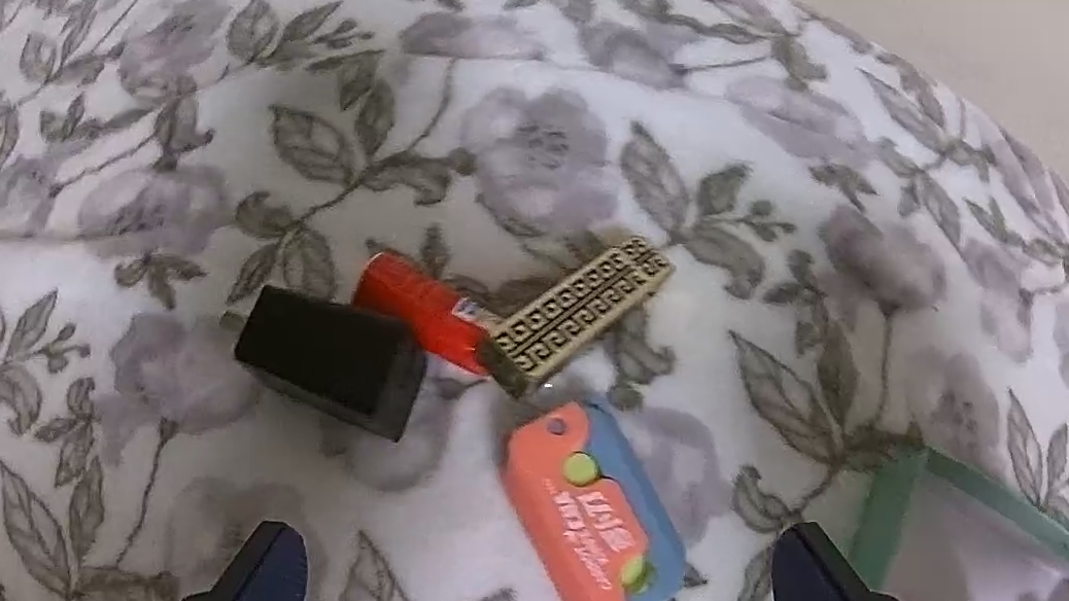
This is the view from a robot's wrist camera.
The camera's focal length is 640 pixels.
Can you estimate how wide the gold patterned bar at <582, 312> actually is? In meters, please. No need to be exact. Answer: It's about 0.02 m across.
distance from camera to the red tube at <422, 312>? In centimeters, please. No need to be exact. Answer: About 20 cm from the camera.
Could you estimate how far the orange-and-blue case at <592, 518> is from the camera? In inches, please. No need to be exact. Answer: It's 7 in away.
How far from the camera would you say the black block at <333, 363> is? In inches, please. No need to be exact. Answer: I'd say 7 in.
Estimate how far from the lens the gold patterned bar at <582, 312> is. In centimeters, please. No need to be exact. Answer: The depth is 20 cm.
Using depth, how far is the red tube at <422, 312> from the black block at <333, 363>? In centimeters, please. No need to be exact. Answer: 4 cm
